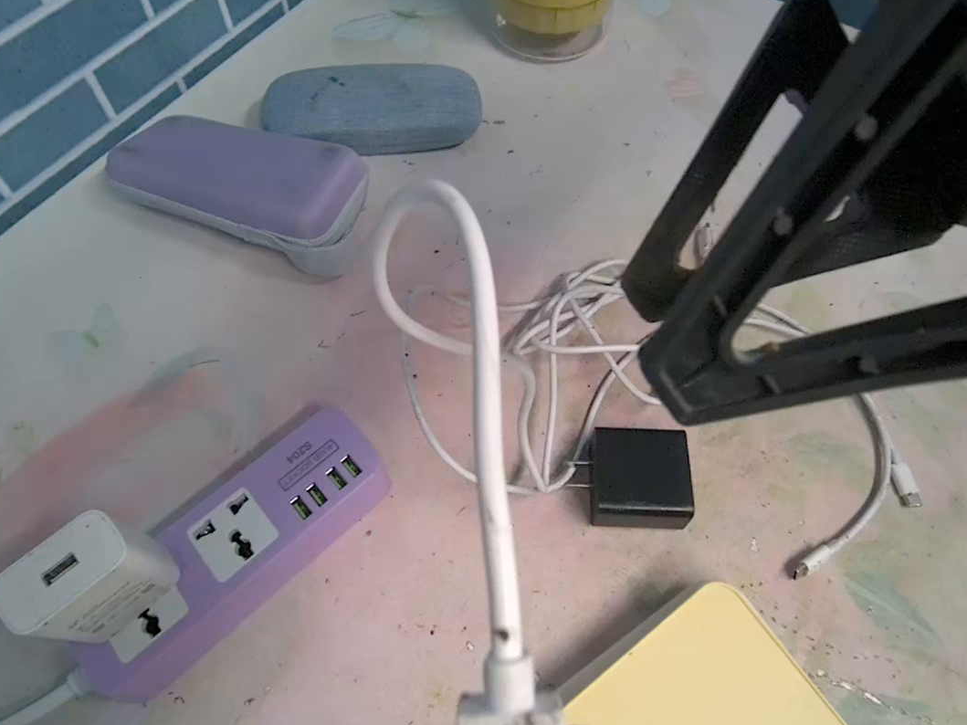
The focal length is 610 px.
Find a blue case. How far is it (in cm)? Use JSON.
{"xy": [373, 109], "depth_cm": 43.5}
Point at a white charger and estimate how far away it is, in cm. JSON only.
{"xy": [75, 592], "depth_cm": 23.2}
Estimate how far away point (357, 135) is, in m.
0.437
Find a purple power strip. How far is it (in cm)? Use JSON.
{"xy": [312, 485], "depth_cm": 31.1}
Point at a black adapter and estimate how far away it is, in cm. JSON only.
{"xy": [641, 474], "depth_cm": 32.0}
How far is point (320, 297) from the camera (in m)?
0.398
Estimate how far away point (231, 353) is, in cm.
37.8
